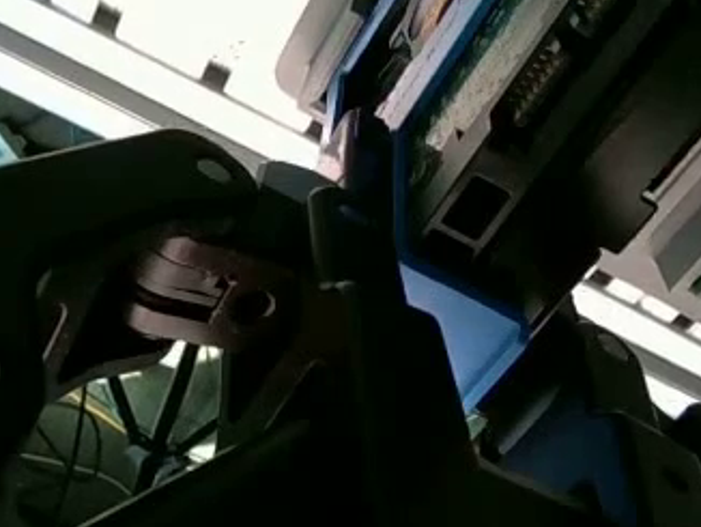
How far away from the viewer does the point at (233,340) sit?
approximately 11.2 centimetres
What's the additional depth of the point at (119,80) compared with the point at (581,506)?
approximately 20.0 centimetres
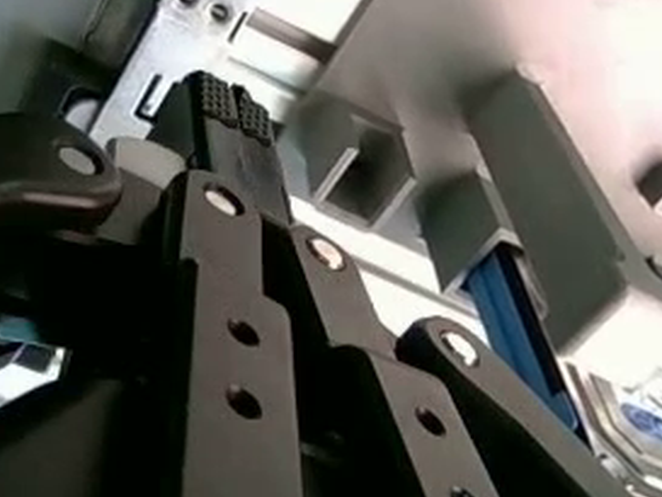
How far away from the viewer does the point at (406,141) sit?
approximately 40.2 centimetres
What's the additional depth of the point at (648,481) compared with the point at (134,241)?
approximately 20.5 centimetres
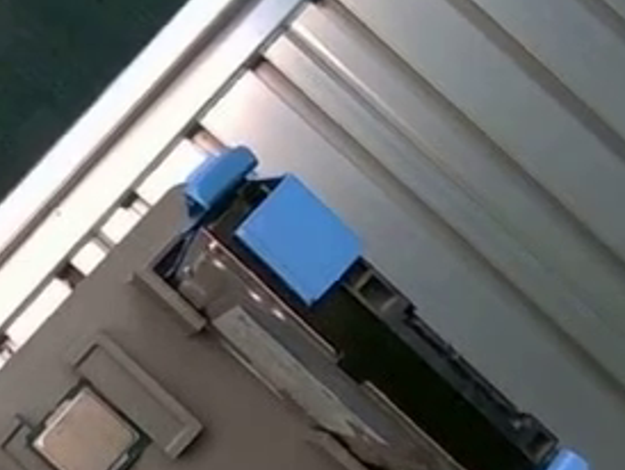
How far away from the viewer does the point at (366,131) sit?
approximately 40.0 centimetres
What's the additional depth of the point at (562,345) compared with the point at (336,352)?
approximately 17.8 centimetres
